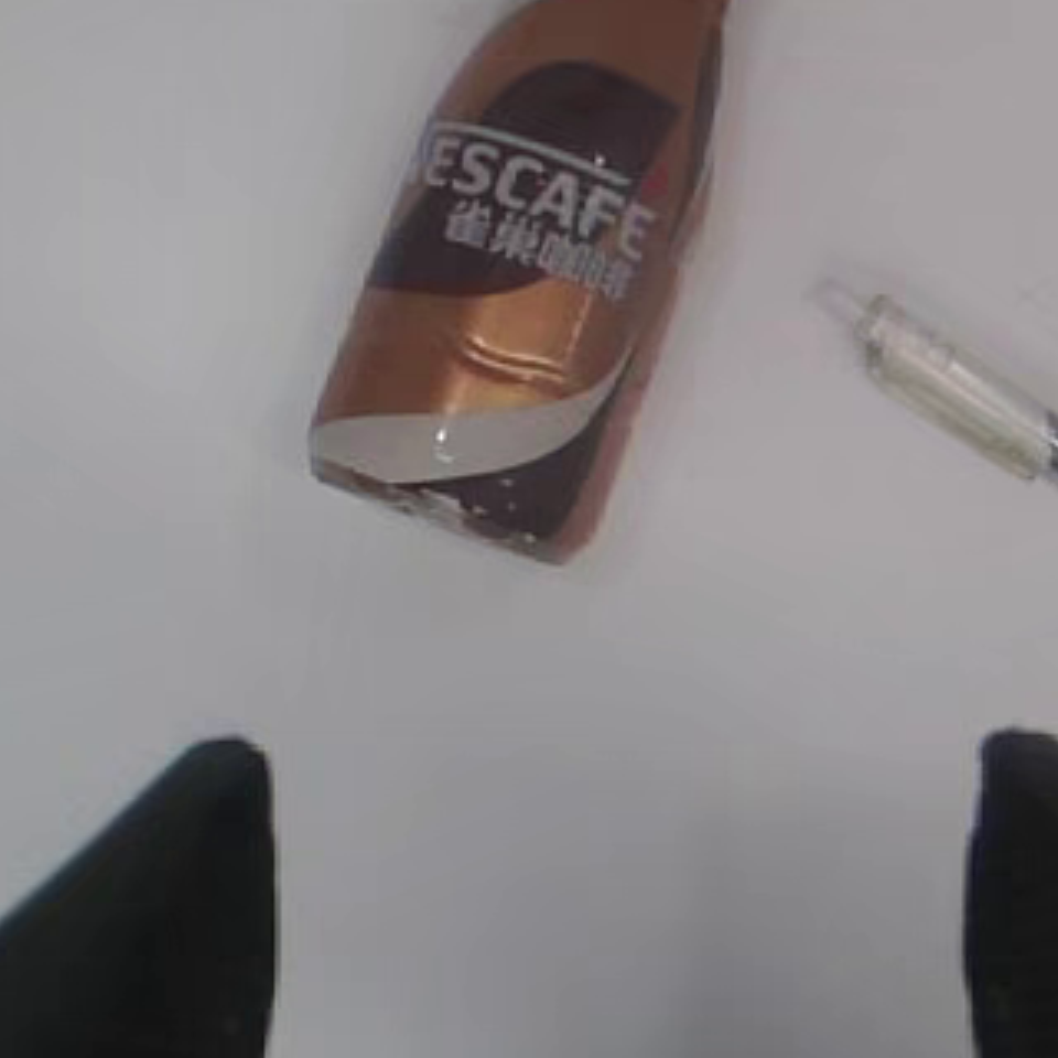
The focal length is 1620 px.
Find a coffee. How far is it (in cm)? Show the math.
Pixel: (540, 266)
Opposite edges: (458, 70), (709, 163)
Apparent span = √((709 − 458)² + (163 − 70)²) = 268 px
Actual span ≈ 5.1 cm
Depth = focal length × actual span / apparent span = 1620 × 5.1 / 268 = 30.8 cm
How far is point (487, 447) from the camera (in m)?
0.288
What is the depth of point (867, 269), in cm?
35.2
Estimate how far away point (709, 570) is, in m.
0.349
